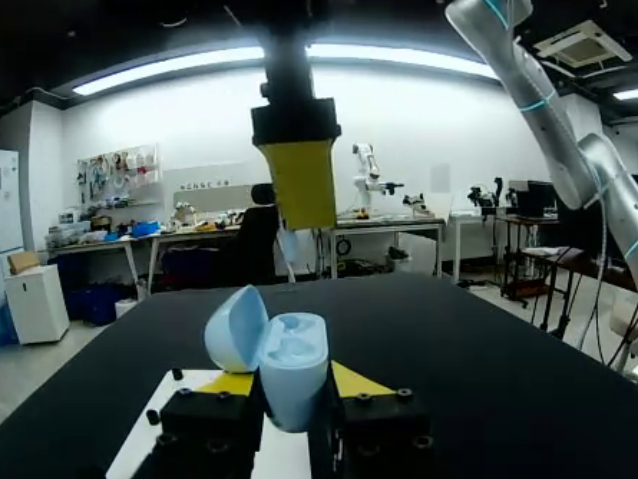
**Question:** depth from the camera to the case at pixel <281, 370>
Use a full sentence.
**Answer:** The case at pixel <281, 370> is at a depth of 0.3 feet.

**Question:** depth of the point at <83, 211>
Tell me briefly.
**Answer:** The point at <83, 211> is at a depth of 9.1 feet.

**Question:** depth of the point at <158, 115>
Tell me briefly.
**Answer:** The point at <158, 115> is at a depth of 9.2 feet.

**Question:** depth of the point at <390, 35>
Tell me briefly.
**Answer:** The point at <390, 35> is at a depth of 8.5 feet.

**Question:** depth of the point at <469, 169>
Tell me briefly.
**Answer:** The point at <469, 169> is at a depth of 10.6 feet.

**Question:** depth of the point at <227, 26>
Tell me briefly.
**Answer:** The point at <227, 26> is at a depth of 7.5 feet.

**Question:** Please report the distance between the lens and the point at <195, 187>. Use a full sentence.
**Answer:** In this image, the depth of the point at <195, 187> is roughly 9.6 feet.

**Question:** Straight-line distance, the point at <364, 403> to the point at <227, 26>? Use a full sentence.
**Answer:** A straight line from the point at <364, 403> to the point at <227, 26> would be 10.4 feet long.

